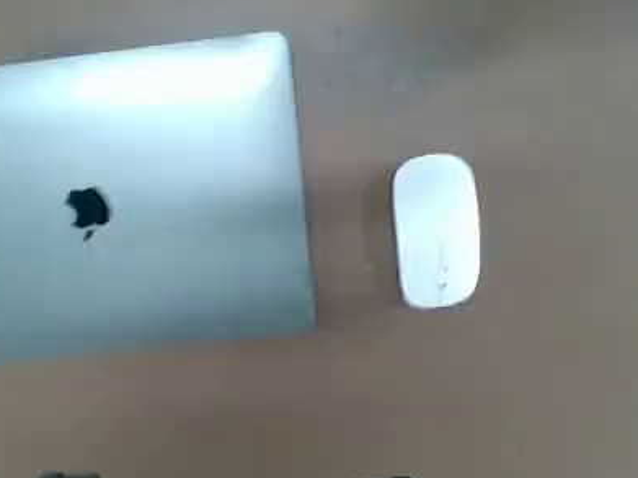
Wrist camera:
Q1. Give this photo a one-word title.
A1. Workspace

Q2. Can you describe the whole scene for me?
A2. A closed laptop and a computer mouse rest on a plain brownish surface, seen from above. The laptop is on the left and runs out of the frame, while the mouse sits to its right. The picture is a little blurry, and light reflects off the laptop lid.

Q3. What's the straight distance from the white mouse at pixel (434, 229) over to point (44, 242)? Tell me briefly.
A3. 28.1 cm

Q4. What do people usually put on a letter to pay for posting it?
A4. A postage stamp

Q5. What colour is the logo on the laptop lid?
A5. The logo is black.

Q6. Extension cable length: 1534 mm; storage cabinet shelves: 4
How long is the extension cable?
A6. 1534 mm

